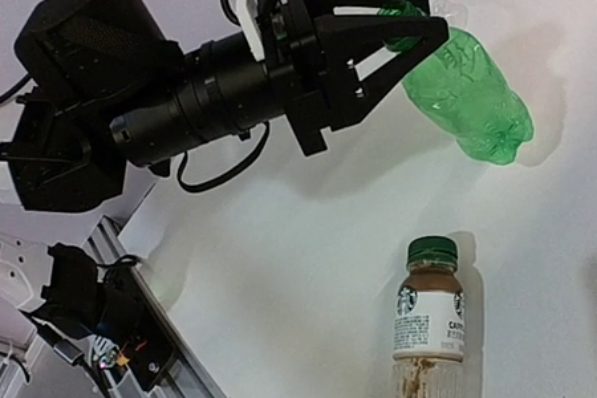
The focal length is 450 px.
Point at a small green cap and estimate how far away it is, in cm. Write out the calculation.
Pixel: (439, 250)
Edges: (409, 249), (456, 253)
Apparent span = √((456 - 409)² + (253 - 249)²) = 47 px
Real span ≈ 3.8 cm
Distance from the camera = focal length · real span / apparent span = 450 · 3.8 / 47 = 36.4 cm
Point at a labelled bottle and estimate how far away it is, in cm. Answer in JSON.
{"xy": [427, 382], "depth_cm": 29.1}
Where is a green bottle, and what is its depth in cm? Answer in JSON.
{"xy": [459, 88], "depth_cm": 27.8}
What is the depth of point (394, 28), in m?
0.229
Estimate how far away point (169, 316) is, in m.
0.495
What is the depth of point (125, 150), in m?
0.238
